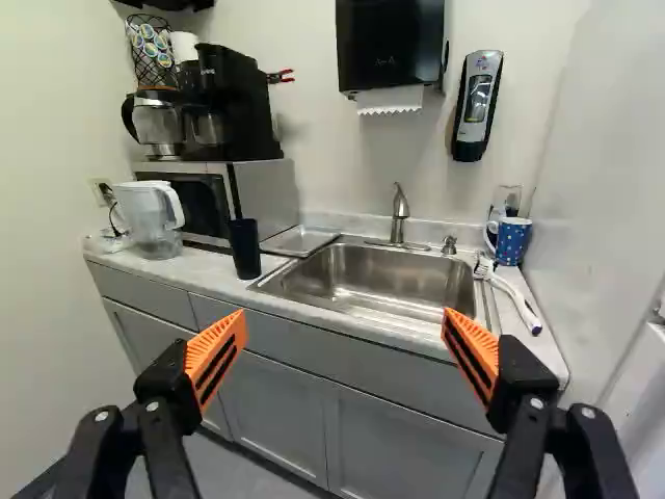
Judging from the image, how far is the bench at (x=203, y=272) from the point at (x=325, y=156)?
64.8 cm
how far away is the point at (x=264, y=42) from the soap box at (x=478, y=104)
84.9 cm
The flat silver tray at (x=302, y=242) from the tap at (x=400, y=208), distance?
39.3 cm
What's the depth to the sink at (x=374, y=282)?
94.8 cm
